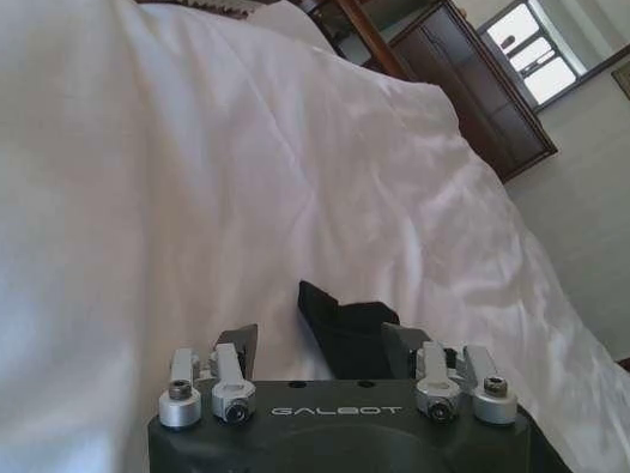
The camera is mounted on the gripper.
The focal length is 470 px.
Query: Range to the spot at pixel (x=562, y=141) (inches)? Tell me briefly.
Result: In camera coordinates, the spot at pixel (x=562, y=141) has a depth of 125.4 inches.
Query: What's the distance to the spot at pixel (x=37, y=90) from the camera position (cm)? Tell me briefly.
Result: The spot at pixel (x=37, y=90) lies at roughly 15.2 centimeters from the camera.
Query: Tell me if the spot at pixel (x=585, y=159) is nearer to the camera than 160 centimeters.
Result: no
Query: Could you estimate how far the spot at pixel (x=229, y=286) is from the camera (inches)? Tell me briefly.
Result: The spot at pixel (x=229, y=286) has a depth from the camera of 8.9 inches.
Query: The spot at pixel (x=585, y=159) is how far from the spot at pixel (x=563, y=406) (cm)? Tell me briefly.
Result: From the spot at pixel (x=563, y=406) to the spot at pixel (x=585, y=159) it is 301.0 centimeters.
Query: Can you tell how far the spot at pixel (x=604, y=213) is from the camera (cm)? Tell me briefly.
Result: The spot at pixel (x=604, y=213) appears at a camera distance of 320.1 centimeters.
